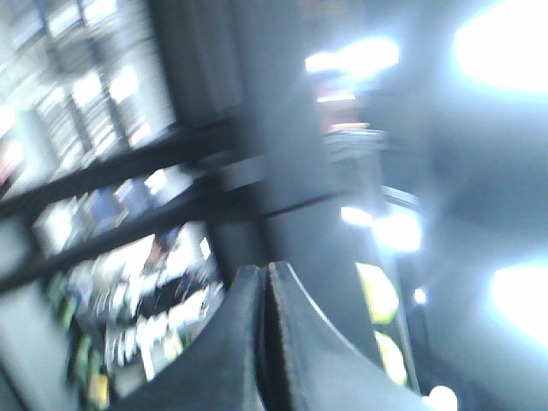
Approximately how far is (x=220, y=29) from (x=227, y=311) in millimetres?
211

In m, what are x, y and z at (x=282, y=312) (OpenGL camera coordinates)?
(0.004, -0.026, -0.087)

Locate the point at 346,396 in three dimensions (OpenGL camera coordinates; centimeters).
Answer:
(1.2, -2.9, -6.0)

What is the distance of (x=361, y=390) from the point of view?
0.06 meters

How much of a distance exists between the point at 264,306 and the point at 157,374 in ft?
0.11

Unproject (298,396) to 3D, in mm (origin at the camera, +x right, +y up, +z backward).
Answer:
(5, -30, -60)

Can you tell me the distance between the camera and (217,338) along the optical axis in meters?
0.08

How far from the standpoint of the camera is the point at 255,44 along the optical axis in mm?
263

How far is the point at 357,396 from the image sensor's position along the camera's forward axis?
6.0 cm

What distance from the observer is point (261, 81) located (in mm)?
269

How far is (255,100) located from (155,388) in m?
0.22

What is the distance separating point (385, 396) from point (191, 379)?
0.03m

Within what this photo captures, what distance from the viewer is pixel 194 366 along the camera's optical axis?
7.0 cm

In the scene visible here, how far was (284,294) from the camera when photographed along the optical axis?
0.10 meters

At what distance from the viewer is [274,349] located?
8.2cm

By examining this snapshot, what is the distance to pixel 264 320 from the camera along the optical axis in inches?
3.72
